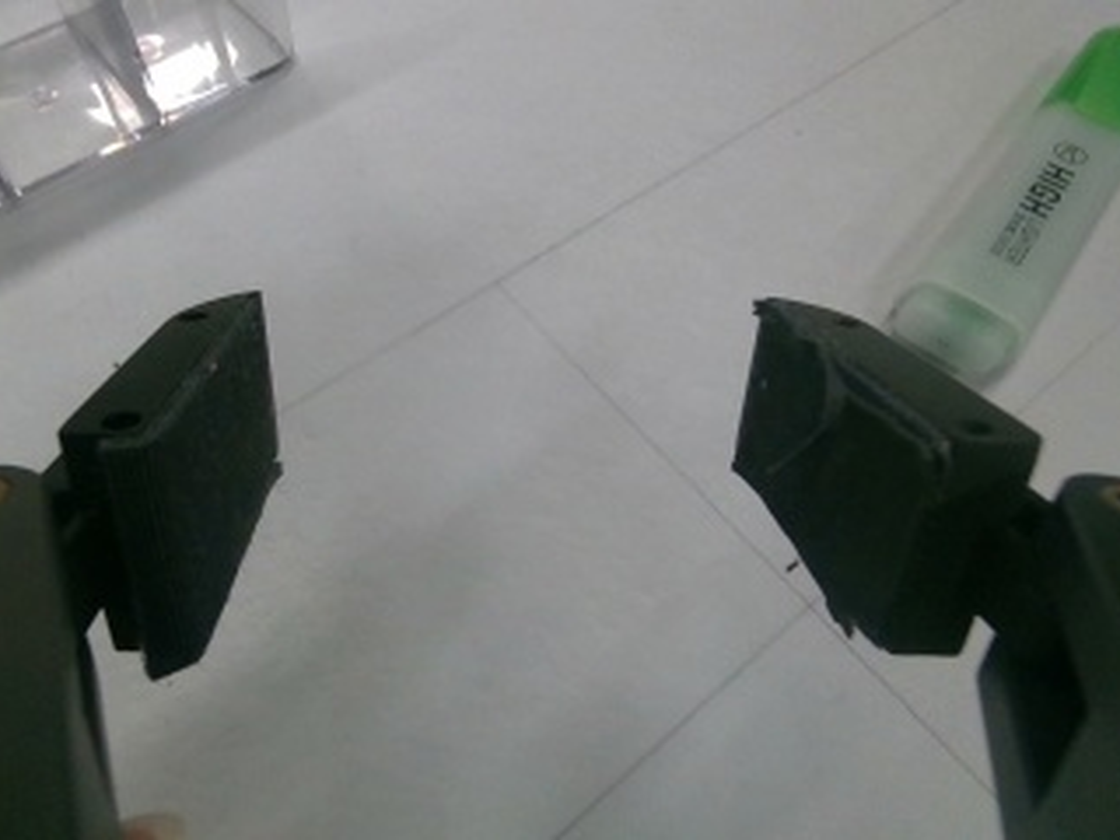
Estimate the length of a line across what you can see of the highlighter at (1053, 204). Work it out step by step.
Real span ≈ 2.5 cm
Edges: (995, 165), (1091, 229)
Span in the image = sqrt((1091 - 995)^2 + (229 - 165)^2) = 115 px
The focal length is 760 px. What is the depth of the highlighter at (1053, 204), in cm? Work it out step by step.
Depth = focal length * real span / span in the image = 760 * 2.5 / 115 = 16.5 cm
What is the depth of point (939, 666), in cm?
13.8
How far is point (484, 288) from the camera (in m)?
0.175
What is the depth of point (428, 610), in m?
0.141
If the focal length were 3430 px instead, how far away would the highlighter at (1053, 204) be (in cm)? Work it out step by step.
Depth = focal length * real span / span in the image = 3430 * 2.5 / 115 = 74.6 cm
